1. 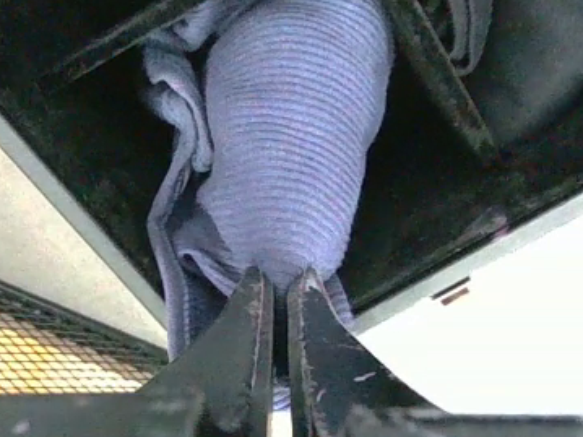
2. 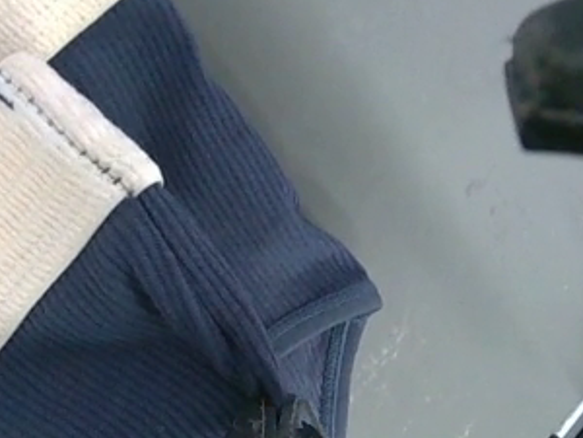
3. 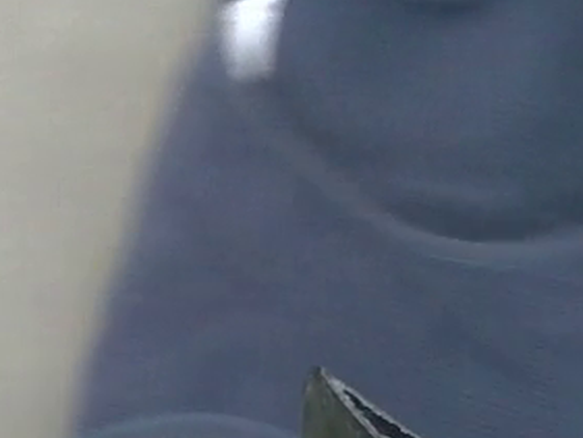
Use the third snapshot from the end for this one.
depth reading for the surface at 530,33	0.153 meters.
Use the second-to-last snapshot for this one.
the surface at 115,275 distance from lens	0.145 meters.
